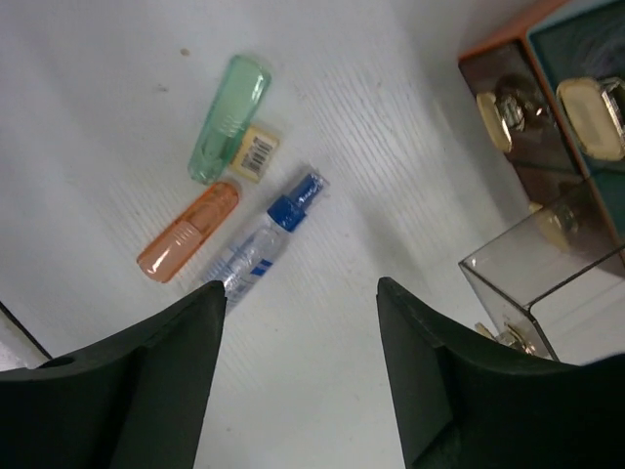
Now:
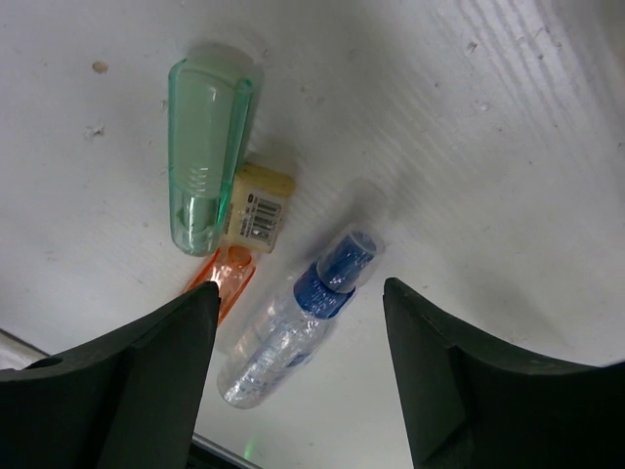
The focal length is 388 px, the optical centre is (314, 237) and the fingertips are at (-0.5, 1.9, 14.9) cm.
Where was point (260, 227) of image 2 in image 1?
[256, 161]
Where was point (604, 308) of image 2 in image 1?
[450, 261]
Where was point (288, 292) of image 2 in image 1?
[265, 212]
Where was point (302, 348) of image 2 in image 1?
[265, 255]
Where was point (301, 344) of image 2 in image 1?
[266, 251]
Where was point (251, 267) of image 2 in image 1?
[237, 197]
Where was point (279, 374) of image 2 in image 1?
[246, 284]
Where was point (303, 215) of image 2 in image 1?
[280, 163]
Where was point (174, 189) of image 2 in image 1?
[207, 127]
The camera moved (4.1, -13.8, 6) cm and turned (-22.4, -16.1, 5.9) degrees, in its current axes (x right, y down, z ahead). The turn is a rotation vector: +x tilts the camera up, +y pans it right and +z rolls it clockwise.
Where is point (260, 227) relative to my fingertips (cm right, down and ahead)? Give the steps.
Match in image 1: (256, 161)
Lens distortion: small
Corrected for the turn = (256, 161) rotated by (22.4, 16.1, -5.9) degrees = (349, -17)
Shift in y = -17 - 227 = -244 px
Pixels from centre = -17 - 237 = -254 px
Depth = (focal length * move down - pixels from centre * move ahead) / shift = (388 * (-13.8) - (-254) * 6) / (-244) = (-5354.4 - (-1524)) / (-244) = -3830.4 / (-244) = 15.7 cm
Right of the camera = (x - centre x) * depth / focal length = (260 - 314) * 15.7 / 388 = -2.2 cm
Down from the camera = (y - centre y) * depth / focal length = (227 - 237) * 15.7 / 388 = -0.4 cm
From the fingertips = (right, down, depth) - fingertips = (-2.2, -0.4, 15.7) - (-0.5, 1.9, 14.9) = (-1.7, -2.3, 0.8) cm
Between the fingers? no
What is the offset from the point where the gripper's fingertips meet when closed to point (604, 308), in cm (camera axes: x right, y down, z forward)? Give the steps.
Match in image 1: (450, 261)
Lens distortion: small
Corrected for the turn = (450, 261) rotated by (22.4, 16.1, -5.9) degrees = (600, 70)
Shift in y = 70 - 308 = -238 px
Pixels from centre = 70 - 237 = -167 px
Depth = (focal length * move down - pixels from centre * move ahead) / shift = (388 * (-13.8) - (-167) * 6) / (-238) = (-5354.4 - (-1002)) / (-238) = -4352.4 / (-238) = 18.3 cm
Right of the camera: about 13.9 cm
Down from the camera: about 3.4 cm
From the fingertips = (right, down, depth) - fingertips = (13.9, 3.4, 18.3) - (-0.5, 1.9, 14.9) = (14.4, 1.5, 3.4) cm
Between the fingers? no
